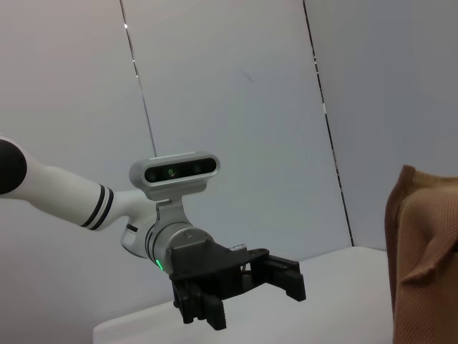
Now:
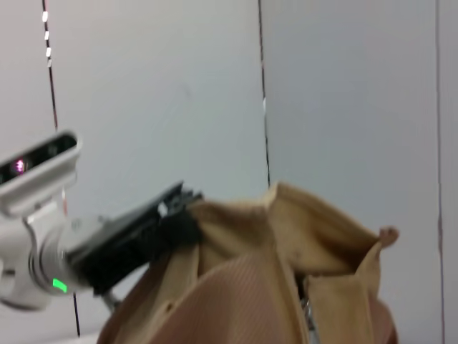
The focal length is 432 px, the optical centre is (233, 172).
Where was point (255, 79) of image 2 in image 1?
[307, 57]
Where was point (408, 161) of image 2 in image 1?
out of view
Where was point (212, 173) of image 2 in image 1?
[280, 145]
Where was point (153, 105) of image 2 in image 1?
[222, 91]
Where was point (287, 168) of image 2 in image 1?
[348, 131]
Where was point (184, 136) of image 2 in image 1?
[252, 115]
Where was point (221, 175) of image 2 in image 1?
[288, 146]
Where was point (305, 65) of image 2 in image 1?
[353, 33]
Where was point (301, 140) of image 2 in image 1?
[358, 102]
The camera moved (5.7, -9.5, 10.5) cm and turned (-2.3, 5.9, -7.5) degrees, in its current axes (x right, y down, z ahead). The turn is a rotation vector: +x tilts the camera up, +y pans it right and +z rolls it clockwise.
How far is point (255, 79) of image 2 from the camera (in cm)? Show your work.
In image 1: (307, 57)
Lens distortion: small
Corrected for the turn = (307, 57) rotated by (2.3, -5.9, 7.5) degrees = (278, 48)
Disparity in y = 48 - 79 = -31 px
Pixels from centre = 48 - 172 = -124 px
Depth = (focal length · move down - pixels from centre · move ahead) / disparity = (432 · (-9.5) - (-124) · 10.5) / (-31) = (-4104 - (-1302)) / (-31) = -2802 / (-31) = 90.4 cm
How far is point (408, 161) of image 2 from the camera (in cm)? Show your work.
In image 1: out of view, so can't triangulate
Depth ≈ 63.9 cm
